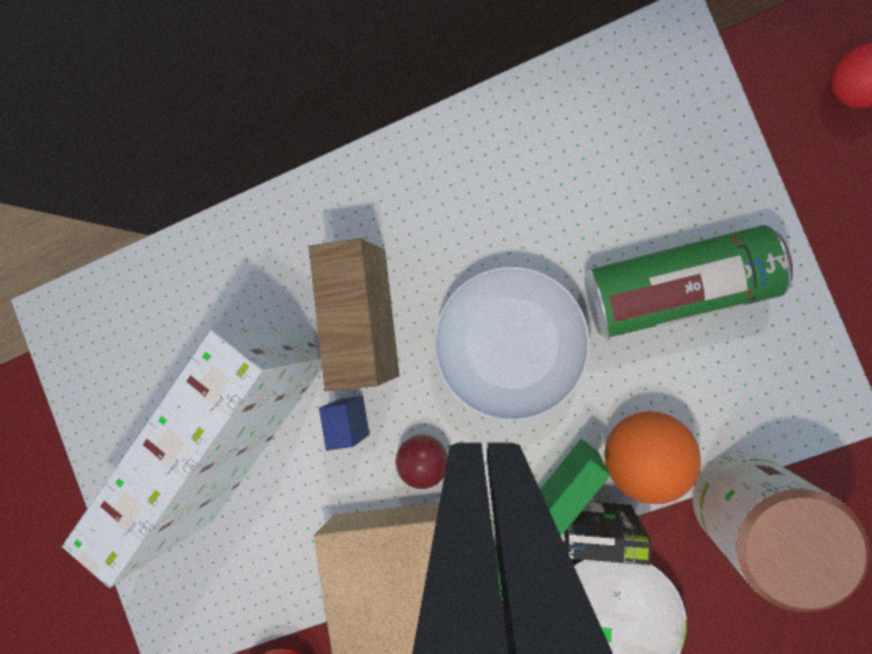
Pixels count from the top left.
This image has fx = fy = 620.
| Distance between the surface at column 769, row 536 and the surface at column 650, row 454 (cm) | 8.3 |
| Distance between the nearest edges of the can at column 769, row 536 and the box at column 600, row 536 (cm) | 4.5 |
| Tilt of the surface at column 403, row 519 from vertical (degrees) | 2 |
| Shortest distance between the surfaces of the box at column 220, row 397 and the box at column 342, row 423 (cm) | 2.7 |
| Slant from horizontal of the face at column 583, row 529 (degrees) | 89 |
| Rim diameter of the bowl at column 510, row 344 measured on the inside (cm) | 11.3 |
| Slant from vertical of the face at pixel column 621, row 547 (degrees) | 89 |
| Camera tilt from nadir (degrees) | 9 |
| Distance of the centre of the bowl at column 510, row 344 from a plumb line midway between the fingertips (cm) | 0.9 |
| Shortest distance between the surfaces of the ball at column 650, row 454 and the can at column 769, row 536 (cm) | 1.2 |
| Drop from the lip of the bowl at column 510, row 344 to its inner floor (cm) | 2.7 |
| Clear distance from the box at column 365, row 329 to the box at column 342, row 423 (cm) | 1.3 |
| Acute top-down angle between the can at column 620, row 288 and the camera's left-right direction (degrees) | 14 |
